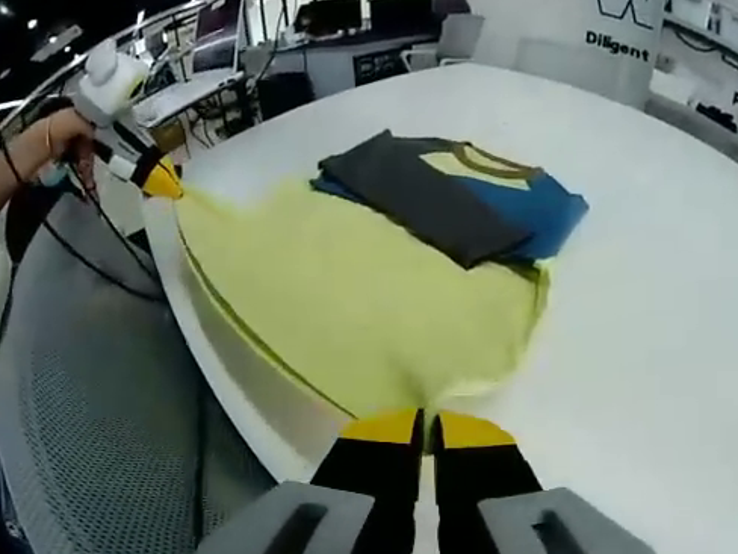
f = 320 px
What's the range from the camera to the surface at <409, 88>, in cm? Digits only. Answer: 57.7
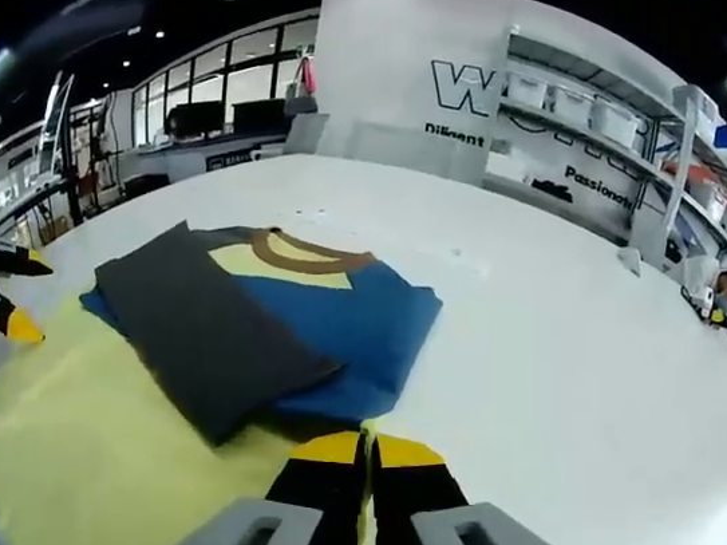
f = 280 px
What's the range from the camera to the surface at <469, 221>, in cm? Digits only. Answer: 46.6
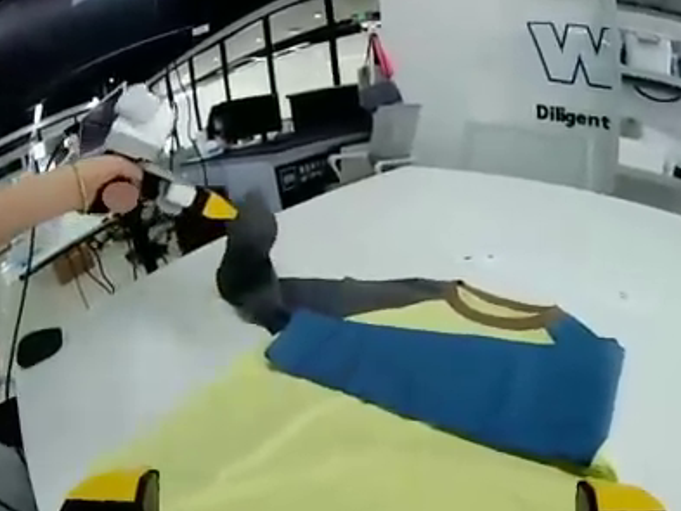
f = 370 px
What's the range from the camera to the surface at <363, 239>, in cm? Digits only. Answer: 61.1
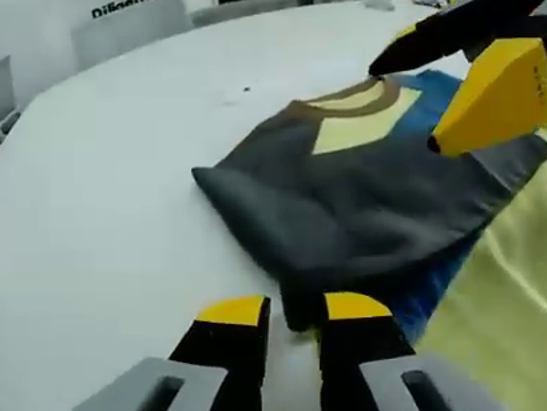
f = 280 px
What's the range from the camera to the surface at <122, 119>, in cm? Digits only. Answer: 32.8
